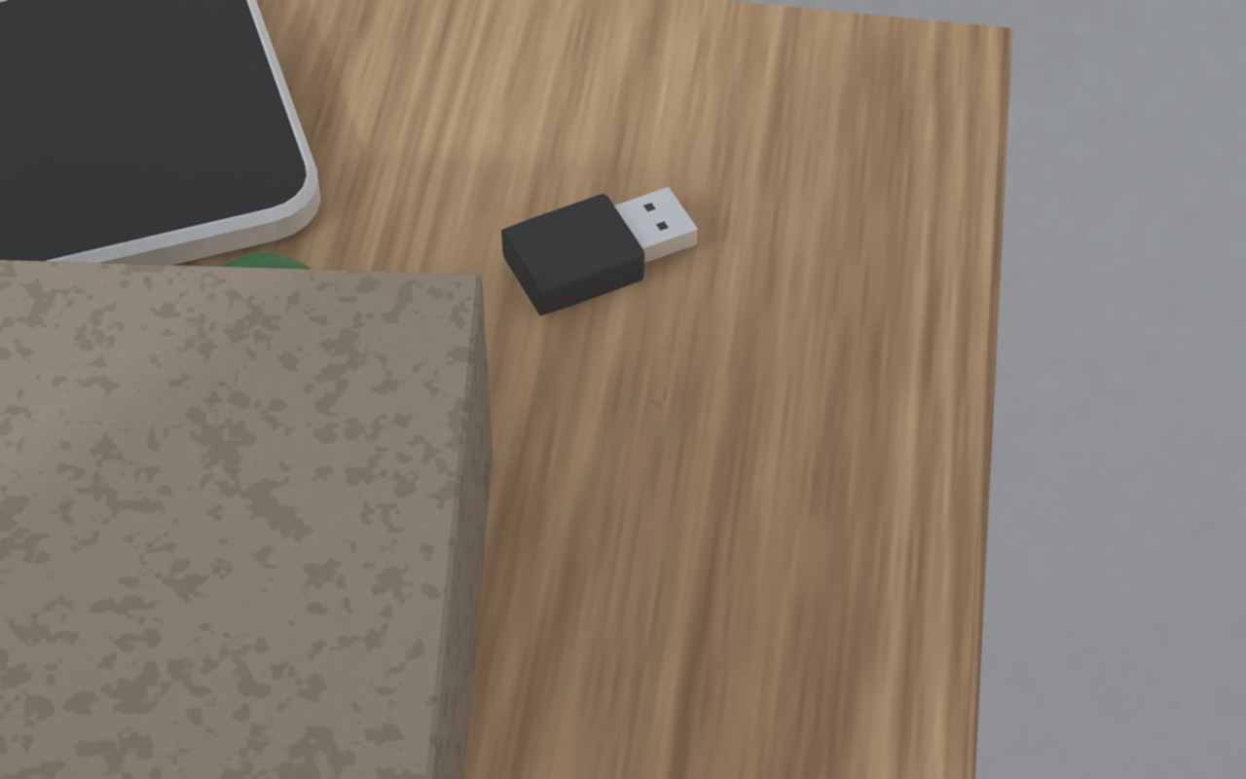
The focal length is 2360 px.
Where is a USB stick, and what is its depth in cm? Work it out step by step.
Position in the image: (594, 246)
Endpoints: (514, 275), (686, 213)
Span in the image = √((686 - 514)² + (275 - 213)²) = 183 px
Actual span ≈ 3.4 cm
Depth = focal length · actual span / span in the image = 2360 · 3.4 / 183 = 43.8 cm
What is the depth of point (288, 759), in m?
0.314
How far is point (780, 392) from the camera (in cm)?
41.6
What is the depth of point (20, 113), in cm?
44.8
